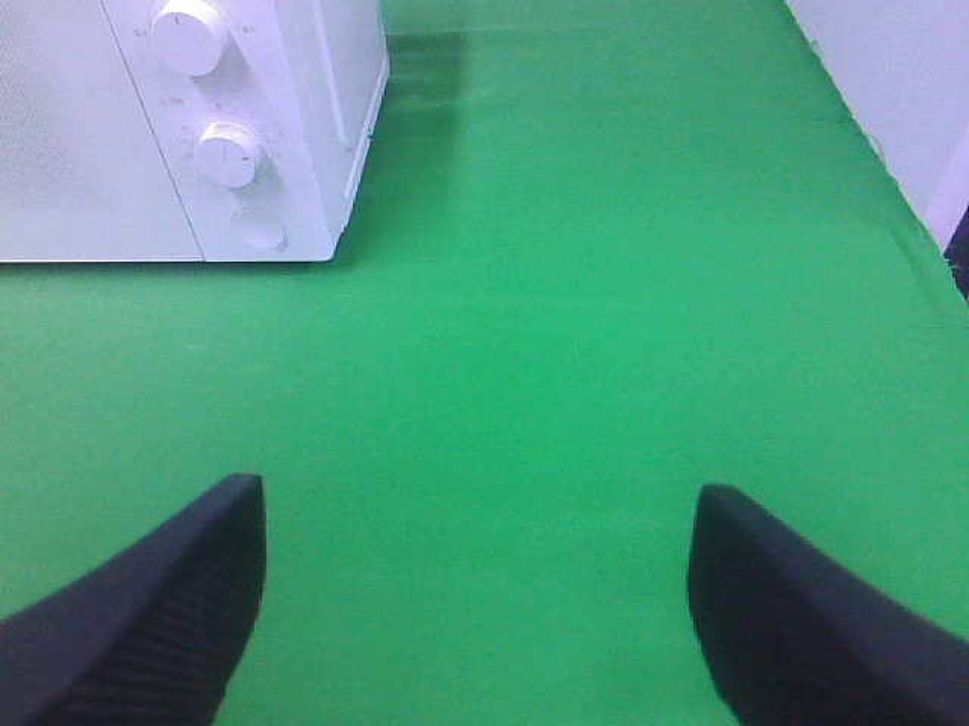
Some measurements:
The lateral offset of the round button @ (x=258, y=226) from the gripper fingertips is 146 millimetres to the left.
Ignoring sideways offset, the round button @ (x=258, y=226) is ahead of the fingertips along the gripper's pointing direction by 412 millimetres.
